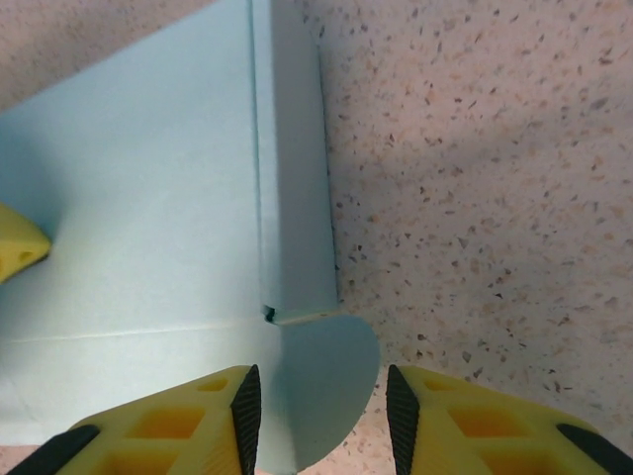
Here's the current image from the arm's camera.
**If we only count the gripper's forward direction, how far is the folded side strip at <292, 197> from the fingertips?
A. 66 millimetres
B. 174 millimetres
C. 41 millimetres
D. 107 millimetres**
C

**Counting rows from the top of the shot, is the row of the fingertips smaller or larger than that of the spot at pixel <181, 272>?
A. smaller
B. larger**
B

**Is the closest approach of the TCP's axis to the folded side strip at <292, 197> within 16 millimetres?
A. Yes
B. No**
B

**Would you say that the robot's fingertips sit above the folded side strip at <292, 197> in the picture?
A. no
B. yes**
A

